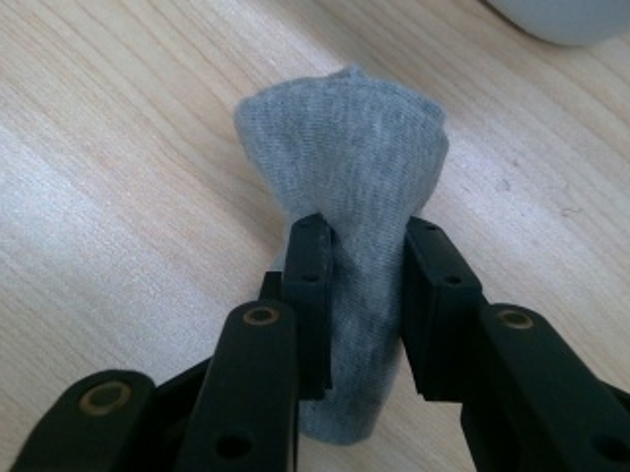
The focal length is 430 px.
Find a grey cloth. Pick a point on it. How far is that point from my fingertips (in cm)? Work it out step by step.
Where the fingertips would meet: pixel (361, 260), depth ≈ 11.2 cm
Grey cloth: pixel (341, 134), depth ≈ 8.5 cm
Ahead = object depth − fingertip depth = 8.5 − 11.2 = -2.7 cm
Right of the fingertips ≈ -0.6 cm
Down from the fingertips ≈ -2.7 cm
Distance = √(ahead² + right² + down²) = √((-2.7)² + (-0.6)² + (-2.7)²) = 3.9 cm
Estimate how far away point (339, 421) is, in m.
0.092
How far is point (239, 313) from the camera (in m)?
0.069
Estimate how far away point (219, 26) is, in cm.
13.1
